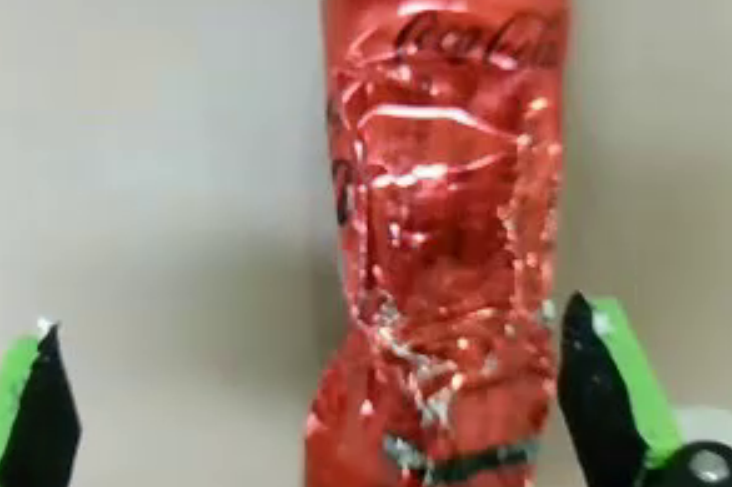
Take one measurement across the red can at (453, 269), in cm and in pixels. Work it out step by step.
True size: about 4.1 cm
Edges: (342, 265), (549, 274)
Size in pixels = sqrt((549 - 342)^2 + (274 - 265)^2) = 207 px
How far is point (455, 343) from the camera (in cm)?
16.8
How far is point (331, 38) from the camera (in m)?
0.171
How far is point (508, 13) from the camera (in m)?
0.160
